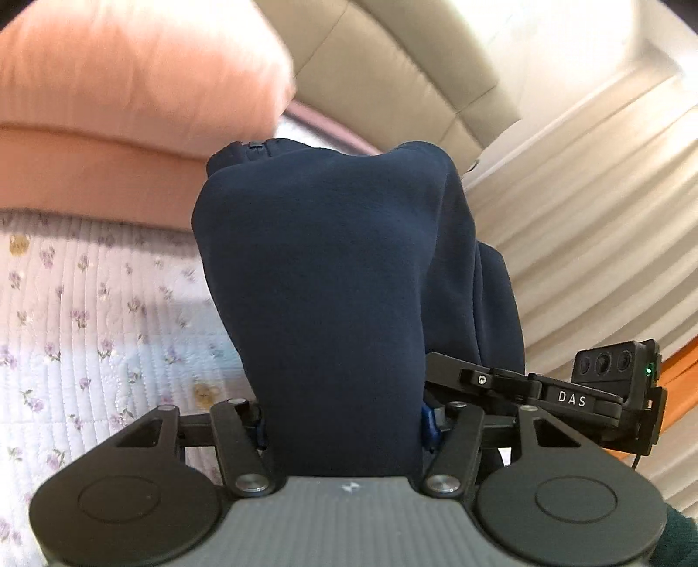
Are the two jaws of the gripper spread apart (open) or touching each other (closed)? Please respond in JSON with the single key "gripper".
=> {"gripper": "open"}
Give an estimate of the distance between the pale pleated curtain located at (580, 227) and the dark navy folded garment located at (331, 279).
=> I'd say 1.852 metres.
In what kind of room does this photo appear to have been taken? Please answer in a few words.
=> A bedroom
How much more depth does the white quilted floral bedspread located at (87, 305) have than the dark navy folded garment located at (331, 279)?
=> The white quilted floral bedspread located at (87, 305) sits 0.083 metres further back.
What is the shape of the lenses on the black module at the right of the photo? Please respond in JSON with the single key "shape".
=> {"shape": "round"}
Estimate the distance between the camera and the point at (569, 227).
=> The camera is 1.468 metres from the point at (569, 227).
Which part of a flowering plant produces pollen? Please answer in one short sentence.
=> Pollen is produced in the anthers of the flower's stamens.
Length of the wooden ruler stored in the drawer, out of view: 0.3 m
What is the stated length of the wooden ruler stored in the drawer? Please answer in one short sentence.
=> The stated length of the wooden ruler is 0.3 m.
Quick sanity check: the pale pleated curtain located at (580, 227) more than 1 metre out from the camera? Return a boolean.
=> True
